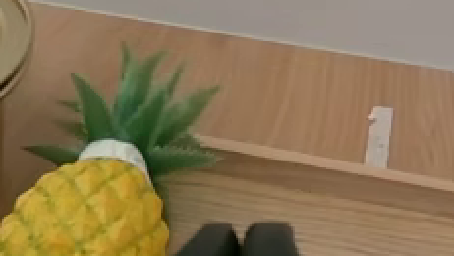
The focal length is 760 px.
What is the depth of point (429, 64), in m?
0.502
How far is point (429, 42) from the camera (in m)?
0.495
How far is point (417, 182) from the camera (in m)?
0.352
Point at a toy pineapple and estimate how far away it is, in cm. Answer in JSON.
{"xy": [79, 243], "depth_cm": 23.9}
